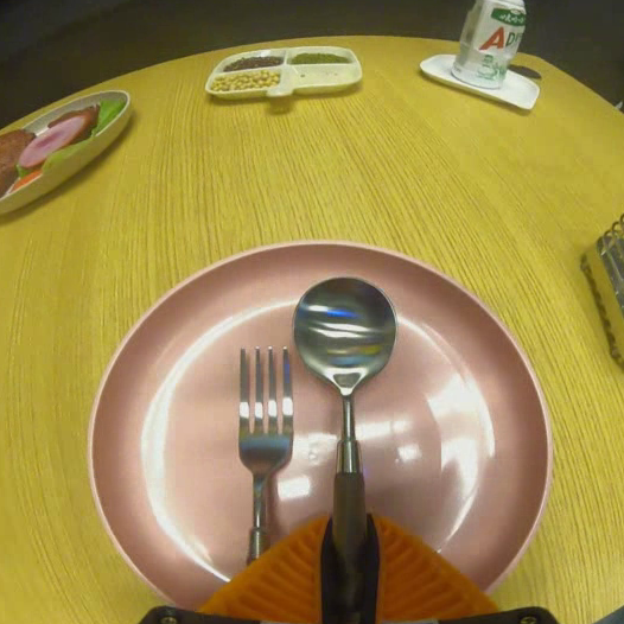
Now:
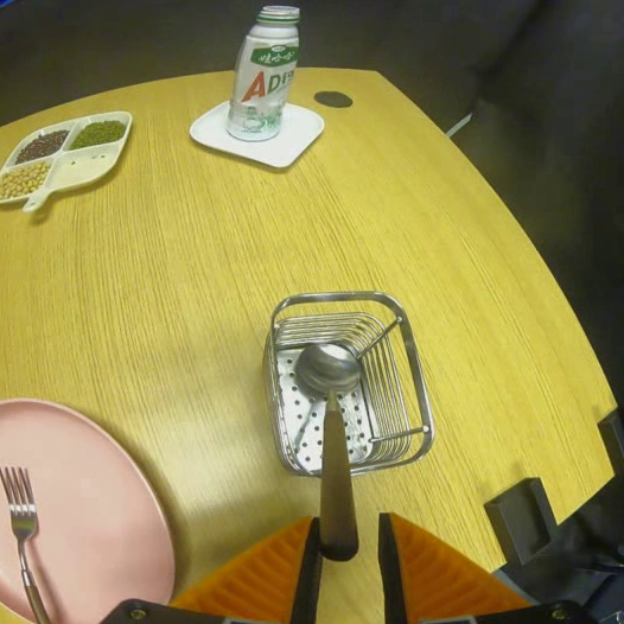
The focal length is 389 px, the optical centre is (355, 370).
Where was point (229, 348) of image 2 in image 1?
[545, 237]
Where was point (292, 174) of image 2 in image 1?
[534, 117]
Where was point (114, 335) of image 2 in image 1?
[419, 208]
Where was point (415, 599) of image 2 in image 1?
on the gripper
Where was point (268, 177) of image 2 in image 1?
[514, 115]
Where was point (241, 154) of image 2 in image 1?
[483, 93]
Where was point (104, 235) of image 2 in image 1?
[372, 129]
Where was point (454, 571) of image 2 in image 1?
on the gripper
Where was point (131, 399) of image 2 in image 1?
[454, 271]
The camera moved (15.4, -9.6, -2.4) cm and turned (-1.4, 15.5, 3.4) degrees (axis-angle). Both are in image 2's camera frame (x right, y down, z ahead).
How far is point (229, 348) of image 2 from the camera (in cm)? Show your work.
Match in image 1: (545, 237)
Lens distortion: too large to triangulate
Estimated depth ~ 27.9 cm
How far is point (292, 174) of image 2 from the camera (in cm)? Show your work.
Match in image 1: (534, 117)
Lens distortion: too large to triangulate
Estimated depth ~ 35.5 cm
